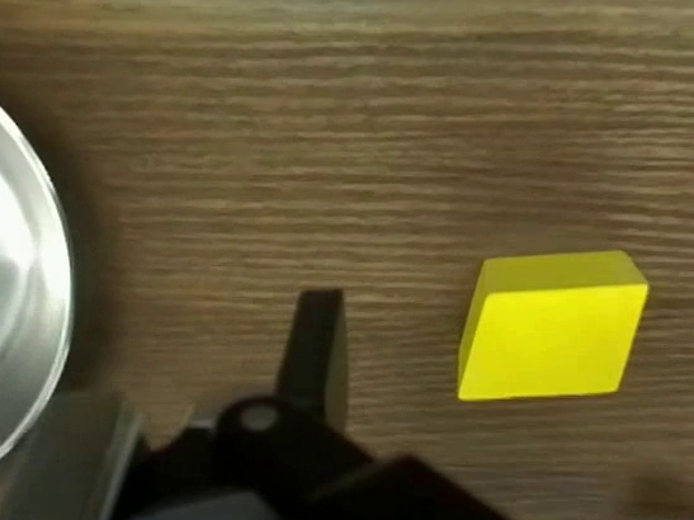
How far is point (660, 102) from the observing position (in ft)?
0.843

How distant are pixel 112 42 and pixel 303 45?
0.184 feet

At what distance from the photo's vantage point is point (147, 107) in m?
0.279

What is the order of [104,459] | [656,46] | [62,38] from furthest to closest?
[62,38], [656,46], [104,459]

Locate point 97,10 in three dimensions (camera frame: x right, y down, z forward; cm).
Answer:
(-7.2, -7.2, 27.5)

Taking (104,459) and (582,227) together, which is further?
(582,227)

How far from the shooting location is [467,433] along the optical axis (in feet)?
0.931

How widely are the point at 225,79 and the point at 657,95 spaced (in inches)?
4.91

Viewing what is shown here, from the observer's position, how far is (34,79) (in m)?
0.282

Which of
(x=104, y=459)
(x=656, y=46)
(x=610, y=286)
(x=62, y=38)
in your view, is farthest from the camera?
(x=62, y=38)

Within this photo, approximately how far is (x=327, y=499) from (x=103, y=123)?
0.688 ft

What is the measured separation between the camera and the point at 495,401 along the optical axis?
0.922 feet

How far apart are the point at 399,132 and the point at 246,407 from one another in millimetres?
164

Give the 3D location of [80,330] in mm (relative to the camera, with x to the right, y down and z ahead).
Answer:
(-80, 21, 295)

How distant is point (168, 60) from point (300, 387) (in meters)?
0.173

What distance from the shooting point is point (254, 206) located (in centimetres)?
28.0

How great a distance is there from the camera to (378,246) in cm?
27.7

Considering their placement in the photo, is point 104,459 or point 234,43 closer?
point 104,459

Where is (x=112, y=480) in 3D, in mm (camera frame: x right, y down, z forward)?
(-25, 24, 105)

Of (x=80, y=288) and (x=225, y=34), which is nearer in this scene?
(x=225, y=34)

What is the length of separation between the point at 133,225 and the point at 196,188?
0.022 metres

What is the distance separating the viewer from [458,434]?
0.932ft

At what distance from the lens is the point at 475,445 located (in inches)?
11.19
